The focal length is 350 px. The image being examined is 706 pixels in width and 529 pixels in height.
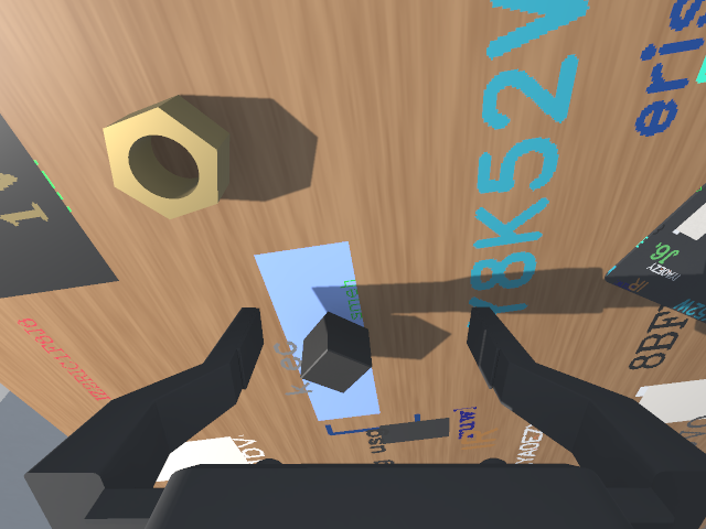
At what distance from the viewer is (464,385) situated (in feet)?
0.57

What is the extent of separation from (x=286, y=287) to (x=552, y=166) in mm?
96

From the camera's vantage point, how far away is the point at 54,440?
66.07 inches

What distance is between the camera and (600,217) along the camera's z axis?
119 millimetres

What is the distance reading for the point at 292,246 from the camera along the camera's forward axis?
121mm

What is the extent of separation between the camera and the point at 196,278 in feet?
0.42

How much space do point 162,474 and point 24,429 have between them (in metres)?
2.06

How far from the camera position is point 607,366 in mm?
170

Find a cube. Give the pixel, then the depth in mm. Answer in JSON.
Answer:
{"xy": [335, 353], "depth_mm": 125}

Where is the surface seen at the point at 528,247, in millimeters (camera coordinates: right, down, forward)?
(62, -6, 125)

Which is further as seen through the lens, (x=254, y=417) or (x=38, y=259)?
(x=254, y=417)

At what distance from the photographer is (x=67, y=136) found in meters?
0.10

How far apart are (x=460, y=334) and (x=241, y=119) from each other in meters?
0.12

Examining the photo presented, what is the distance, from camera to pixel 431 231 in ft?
0.39

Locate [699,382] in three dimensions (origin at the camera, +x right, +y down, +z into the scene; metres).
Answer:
(0.178, 0.061, 0.182)

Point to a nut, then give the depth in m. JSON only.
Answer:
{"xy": [148, 171], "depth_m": 0.096}

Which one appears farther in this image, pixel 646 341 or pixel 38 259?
pixel 646 341

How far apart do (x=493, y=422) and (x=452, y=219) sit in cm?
13.7

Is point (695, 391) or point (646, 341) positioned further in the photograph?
point (695, 391)
